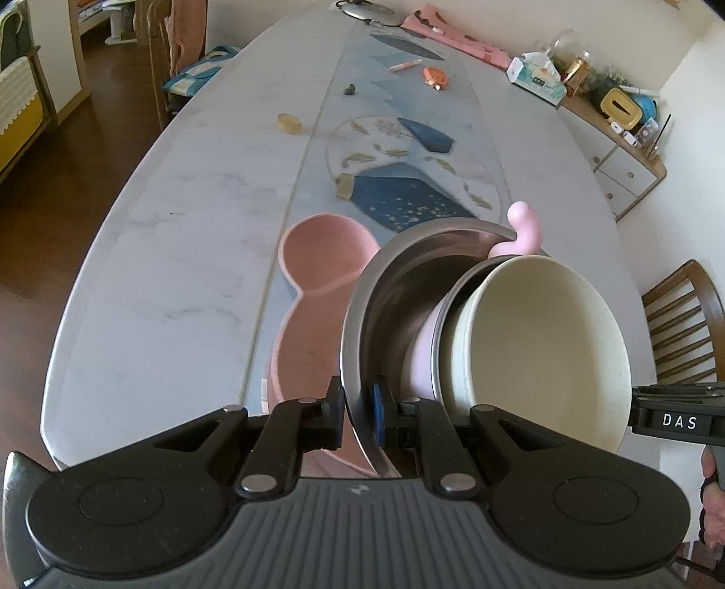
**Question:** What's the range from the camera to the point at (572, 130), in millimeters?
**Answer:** Close to 813 mm.

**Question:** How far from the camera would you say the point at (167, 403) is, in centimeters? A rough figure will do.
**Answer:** Roughly 22 cm from the viewpoint.

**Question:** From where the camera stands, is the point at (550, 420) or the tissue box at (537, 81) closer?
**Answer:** The point at (550, 420) sits closer.

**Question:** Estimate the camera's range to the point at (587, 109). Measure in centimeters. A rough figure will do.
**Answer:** About 82 cm.

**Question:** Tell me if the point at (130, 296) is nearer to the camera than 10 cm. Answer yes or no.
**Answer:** No

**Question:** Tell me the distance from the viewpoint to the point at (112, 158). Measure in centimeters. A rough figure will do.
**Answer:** The depth is 117 cm.

